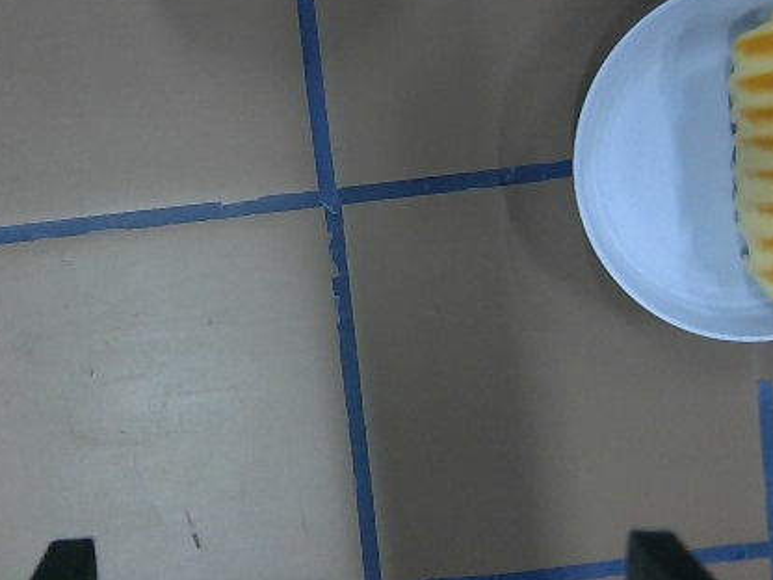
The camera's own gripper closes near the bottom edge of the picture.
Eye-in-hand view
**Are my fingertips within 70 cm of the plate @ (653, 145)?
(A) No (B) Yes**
B

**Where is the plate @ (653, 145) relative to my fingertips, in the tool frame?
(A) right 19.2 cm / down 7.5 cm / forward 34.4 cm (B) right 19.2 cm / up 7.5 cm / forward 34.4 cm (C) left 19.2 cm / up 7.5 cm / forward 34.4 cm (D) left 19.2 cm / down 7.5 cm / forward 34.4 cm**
B

